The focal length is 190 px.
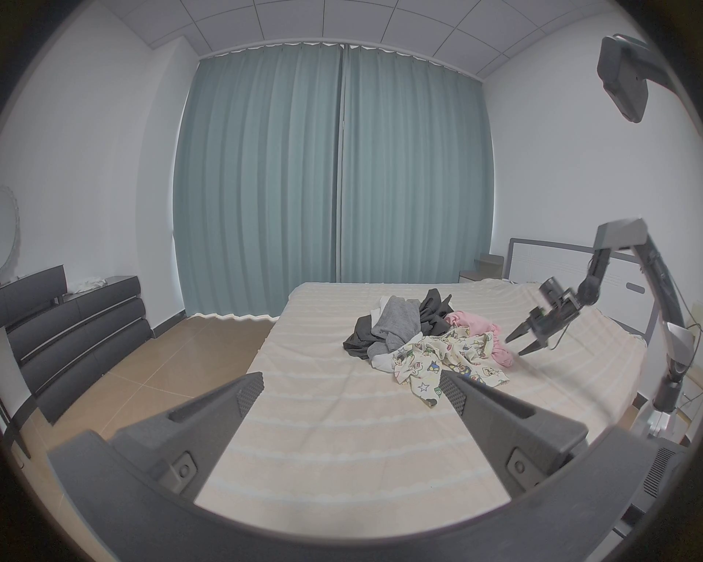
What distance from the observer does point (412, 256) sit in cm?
173.6

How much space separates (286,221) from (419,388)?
1.531 metres

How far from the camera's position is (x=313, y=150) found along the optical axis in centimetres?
138.9

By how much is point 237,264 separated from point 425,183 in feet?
6.179

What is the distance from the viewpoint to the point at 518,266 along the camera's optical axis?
1.436m

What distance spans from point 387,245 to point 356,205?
441 mm

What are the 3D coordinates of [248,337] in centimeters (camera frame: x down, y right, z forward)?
(45.9, -83.3, 139.7)

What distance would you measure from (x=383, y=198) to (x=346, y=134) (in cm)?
65.8

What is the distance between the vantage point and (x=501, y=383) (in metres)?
0.397

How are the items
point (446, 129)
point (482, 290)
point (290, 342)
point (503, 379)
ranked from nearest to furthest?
point (503, 379), point (290, 342), point (482, 290), point (446, 129)

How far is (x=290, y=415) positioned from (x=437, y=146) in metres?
2.196

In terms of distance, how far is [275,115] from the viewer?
125.9 cm

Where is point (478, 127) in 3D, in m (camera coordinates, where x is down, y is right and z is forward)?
(-1.702, 1.411, 1.485)

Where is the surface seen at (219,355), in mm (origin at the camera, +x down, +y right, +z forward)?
(524, -925, 1122)

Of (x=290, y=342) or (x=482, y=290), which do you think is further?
(x=482, y=290)

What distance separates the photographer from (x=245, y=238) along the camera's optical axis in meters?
1.511

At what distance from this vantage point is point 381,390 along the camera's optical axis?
0.425m

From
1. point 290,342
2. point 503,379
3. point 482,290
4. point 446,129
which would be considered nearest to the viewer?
point 503,379

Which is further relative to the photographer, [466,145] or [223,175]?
[466,145]

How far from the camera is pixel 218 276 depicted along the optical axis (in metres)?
1.552

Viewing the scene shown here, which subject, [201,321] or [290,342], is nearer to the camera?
[290,342]

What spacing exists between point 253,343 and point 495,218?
8.685 ft

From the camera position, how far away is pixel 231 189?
1.382 metres
